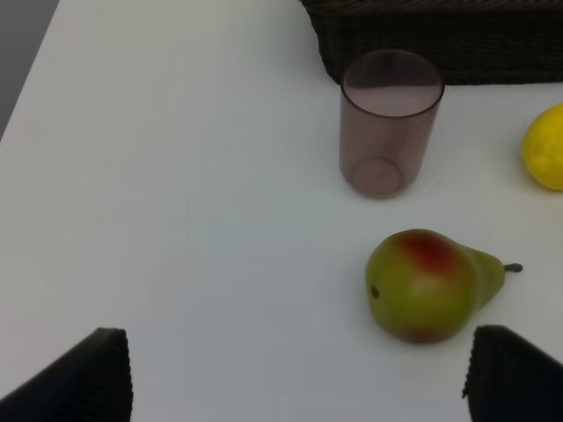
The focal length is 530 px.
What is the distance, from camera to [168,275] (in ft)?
1.128

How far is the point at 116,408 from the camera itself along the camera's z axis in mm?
108

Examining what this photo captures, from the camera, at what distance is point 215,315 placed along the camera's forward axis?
0.328 meters

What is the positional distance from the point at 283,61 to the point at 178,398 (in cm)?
28.1

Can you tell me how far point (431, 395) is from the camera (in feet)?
0.982

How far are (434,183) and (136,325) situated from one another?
221mm

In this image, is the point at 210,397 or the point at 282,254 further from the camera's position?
the point at 282,254

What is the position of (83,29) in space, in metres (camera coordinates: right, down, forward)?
(-0.175, -0.159, 0.480)

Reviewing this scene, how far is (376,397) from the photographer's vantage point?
0.299 meters

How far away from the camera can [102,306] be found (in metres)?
0.333

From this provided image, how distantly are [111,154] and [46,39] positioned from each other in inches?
6.04

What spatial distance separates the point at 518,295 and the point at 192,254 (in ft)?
0.676

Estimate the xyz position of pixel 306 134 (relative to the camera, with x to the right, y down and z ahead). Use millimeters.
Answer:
(20, -56, 407)

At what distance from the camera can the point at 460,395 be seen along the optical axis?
11.75 inches

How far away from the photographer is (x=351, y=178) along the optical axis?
0.362 metres

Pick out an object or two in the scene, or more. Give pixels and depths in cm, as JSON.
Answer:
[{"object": "pear", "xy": [427, 286], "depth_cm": 27.6}]

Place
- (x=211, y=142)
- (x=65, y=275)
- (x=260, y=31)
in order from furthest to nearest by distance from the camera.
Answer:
(x=260, y=31)
(x=211, y=142)
(x=65, y=275)

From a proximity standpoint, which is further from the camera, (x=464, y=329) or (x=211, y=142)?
(x=211, y=142)
